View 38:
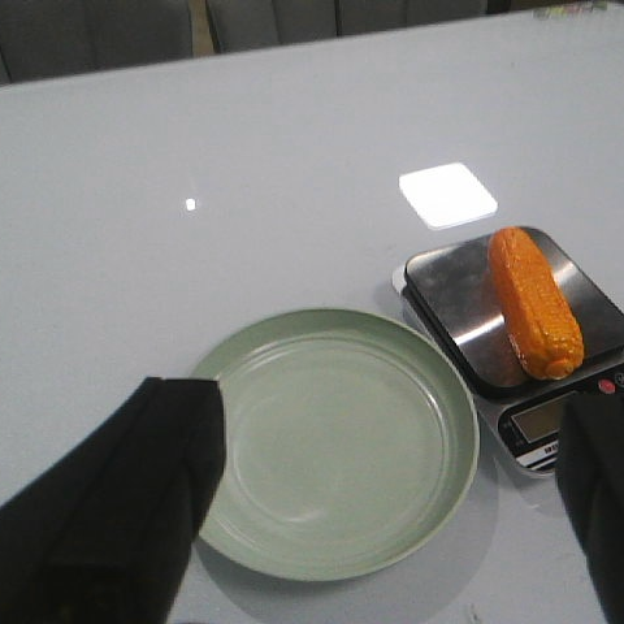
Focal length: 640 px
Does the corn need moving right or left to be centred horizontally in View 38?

left

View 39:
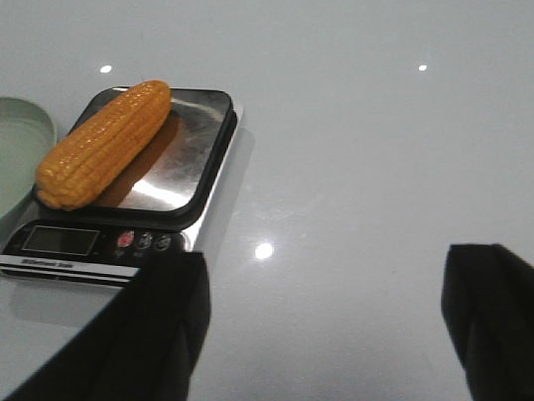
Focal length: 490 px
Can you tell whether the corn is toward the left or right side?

left

